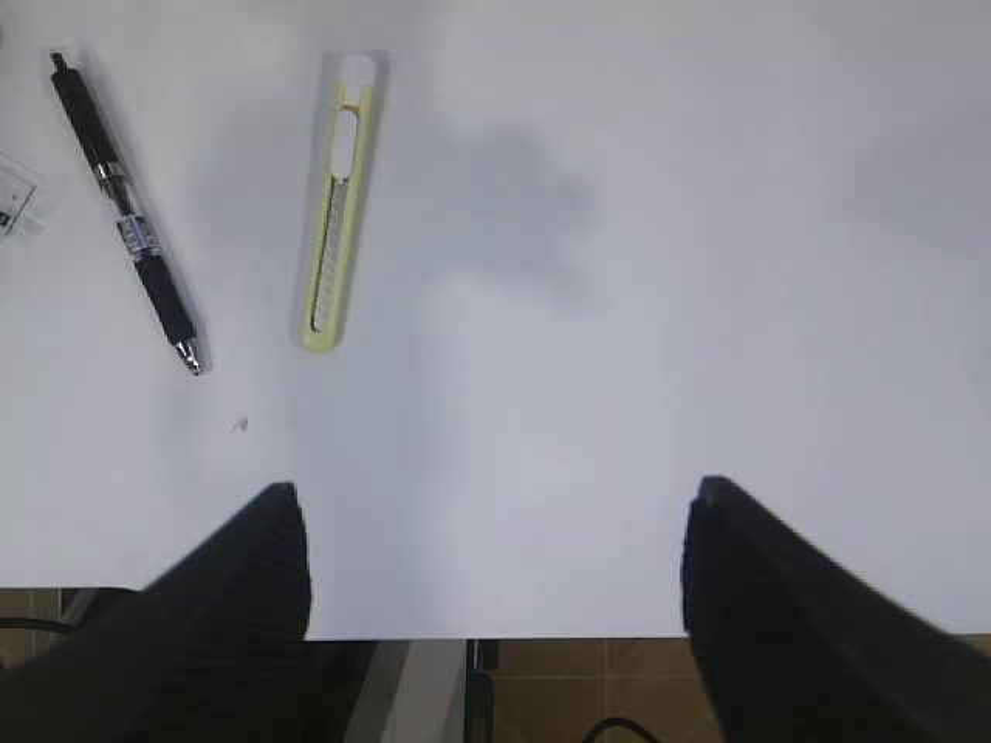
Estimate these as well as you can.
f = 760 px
**Question:** Imagine looking back at the camera from the far side of the scene. Would the pen at 78,101 be on your right or left compared to the slim yellow-green plastic utility knife at 346,169?
**Answer:** right

**Question:** If you removed whichever of the slim yellow-green plastic utility knife at 346,169 or the pen at 78,101 is further right in the image, which would remain?
**Answer:** the pen

